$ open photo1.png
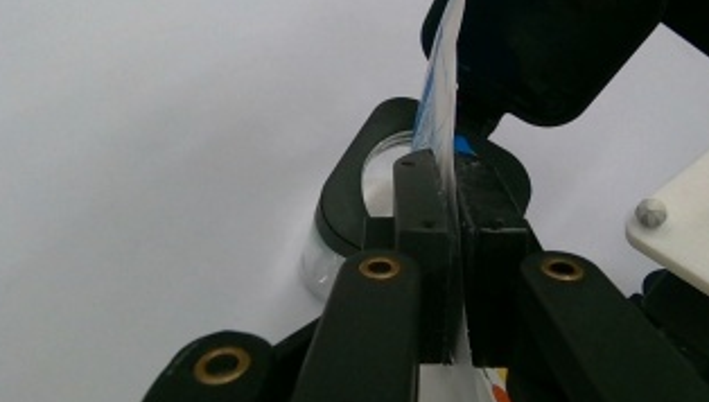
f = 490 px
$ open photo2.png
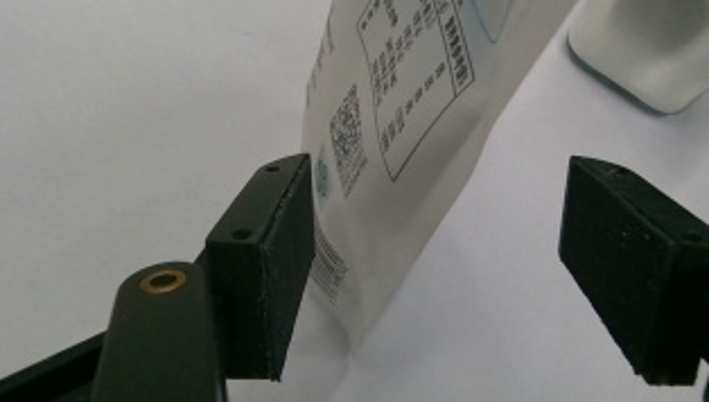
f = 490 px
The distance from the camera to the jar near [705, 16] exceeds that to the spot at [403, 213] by 10 cm.
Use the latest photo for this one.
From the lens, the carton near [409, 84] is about 8 cm away.
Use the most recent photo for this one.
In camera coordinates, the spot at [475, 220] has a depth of 19 cm.
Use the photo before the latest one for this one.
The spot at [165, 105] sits 28 cm from the camera.
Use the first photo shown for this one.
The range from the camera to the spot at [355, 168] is 18 cm.
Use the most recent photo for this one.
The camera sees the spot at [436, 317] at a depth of 17 cm.
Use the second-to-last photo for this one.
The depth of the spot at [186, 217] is 25 cm.
